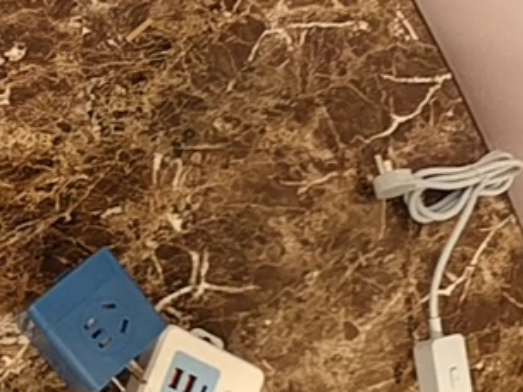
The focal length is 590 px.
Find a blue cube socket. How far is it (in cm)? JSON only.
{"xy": [92, 324], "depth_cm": 30.5}
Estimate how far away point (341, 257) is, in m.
0.484
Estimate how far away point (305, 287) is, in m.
0.458
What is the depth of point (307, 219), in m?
0.474
